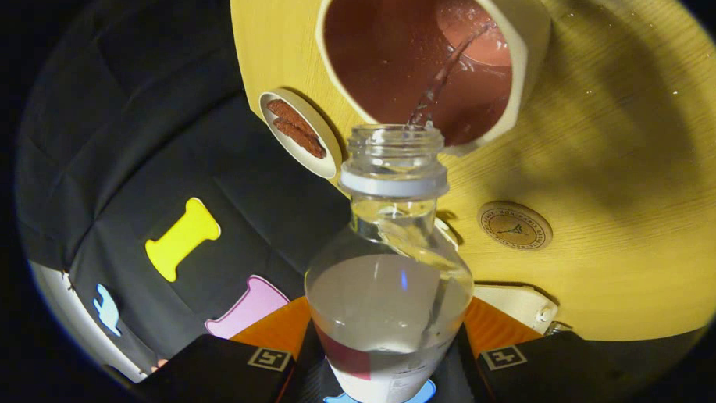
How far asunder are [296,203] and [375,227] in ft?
2.003

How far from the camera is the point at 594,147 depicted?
5.20 inches

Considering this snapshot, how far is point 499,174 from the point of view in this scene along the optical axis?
9.38 inches

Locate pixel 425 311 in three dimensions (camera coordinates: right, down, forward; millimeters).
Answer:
(21, 42, 76)

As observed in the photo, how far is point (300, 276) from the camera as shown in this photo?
61.3 cm

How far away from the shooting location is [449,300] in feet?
0.259

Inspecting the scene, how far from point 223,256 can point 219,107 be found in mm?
576

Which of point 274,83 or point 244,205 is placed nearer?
point 274,83

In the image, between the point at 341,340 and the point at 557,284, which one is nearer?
the point at 341,340

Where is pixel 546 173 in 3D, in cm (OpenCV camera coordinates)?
(17.5, -2.8, 19.2)

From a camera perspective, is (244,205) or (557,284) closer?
(557,284)

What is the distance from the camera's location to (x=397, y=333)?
7.5 centimetres

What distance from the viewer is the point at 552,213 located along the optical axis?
221 millimetres

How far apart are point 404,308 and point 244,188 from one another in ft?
2.262

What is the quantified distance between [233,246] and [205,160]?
0.321 meters

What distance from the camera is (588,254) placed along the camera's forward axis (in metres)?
0.215

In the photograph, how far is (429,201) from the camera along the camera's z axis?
3.05 inches
